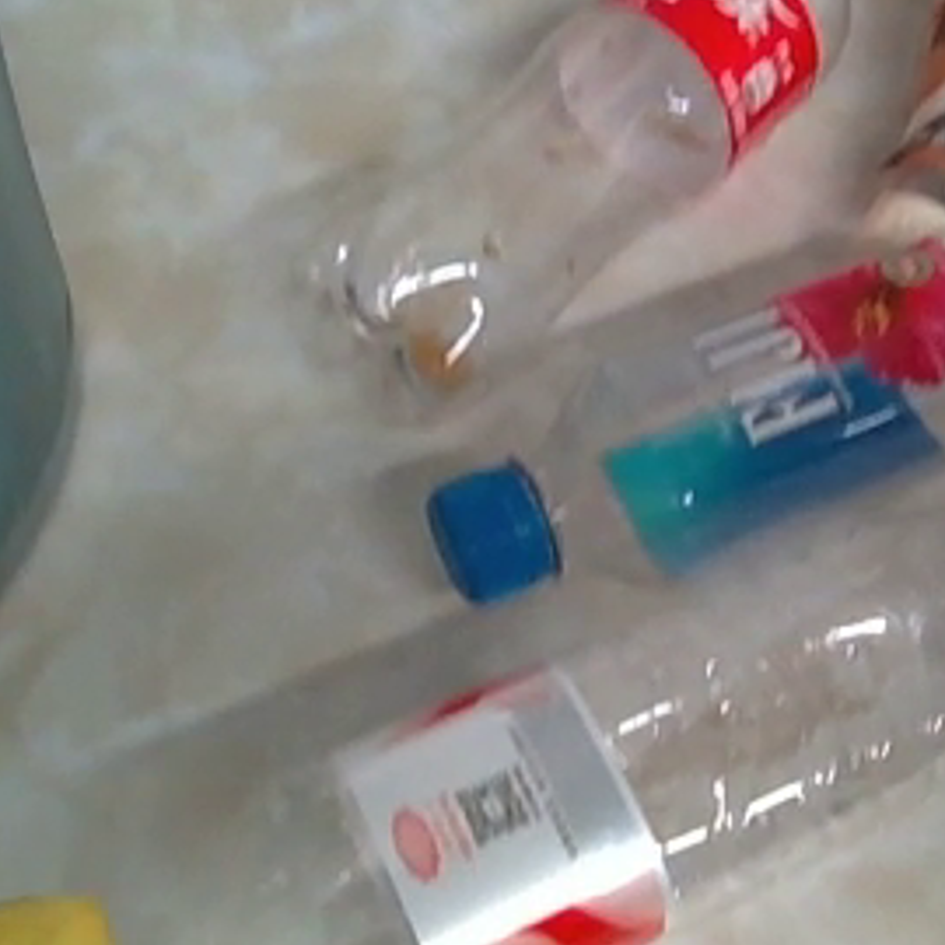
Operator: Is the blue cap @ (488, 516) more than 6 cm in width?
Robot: No
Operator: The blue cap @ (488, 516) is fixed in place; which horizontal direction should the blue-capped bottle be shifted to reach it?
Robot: Left
